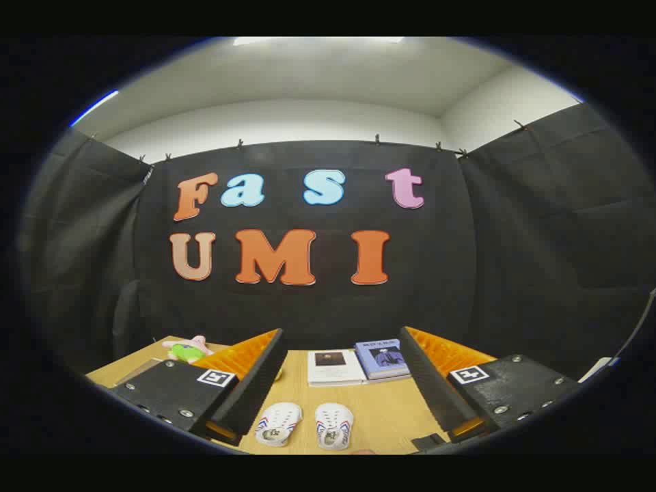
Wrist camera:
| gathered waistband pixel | not in view |
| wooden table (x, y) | (378,410) |
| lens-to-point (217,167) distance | 1060 mm |
